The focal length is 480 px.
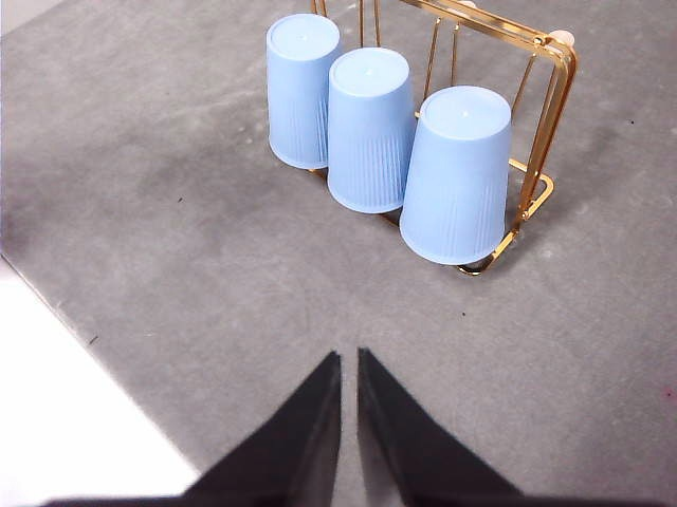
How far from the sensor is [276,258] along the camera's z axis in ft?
1.423

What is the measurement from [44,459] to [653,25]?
739 millimetres

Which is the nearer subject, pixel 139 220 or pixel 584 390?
pixel 584 390

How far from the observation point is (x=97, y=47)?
2.156ft

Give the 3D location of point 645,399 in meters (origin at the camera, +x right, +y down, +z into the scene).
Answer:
(0.208, 0.103, 0.333)

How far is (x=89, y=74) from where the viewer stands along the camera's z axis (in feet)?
2.049

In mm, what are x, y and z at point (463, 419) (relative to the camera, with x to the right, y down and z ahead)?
(83, 119, 339)

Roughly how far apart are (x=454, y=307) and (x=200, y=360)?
21.0cm

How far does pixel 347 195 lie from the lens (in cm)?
38.0

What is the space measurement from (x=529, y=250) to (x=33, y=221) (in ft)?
1.600

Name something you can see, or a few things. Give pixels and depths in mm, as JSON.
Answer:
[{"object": "cupholder", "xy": [551, 116], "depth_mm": 318}]

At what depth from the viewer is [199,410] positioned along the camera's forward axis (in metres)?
0.365

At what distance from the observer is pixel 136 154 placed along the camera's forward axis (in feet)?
1.742

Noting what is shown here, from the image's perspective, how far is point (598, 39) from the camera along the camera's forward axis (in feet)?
1.789

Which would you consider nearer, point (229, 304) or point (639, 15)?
point (229, 304)

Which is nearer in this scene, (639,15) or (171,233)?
(171,233)

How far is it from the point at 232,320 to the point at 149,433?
10.3cm

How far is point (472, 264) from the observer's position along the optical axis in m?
0.406
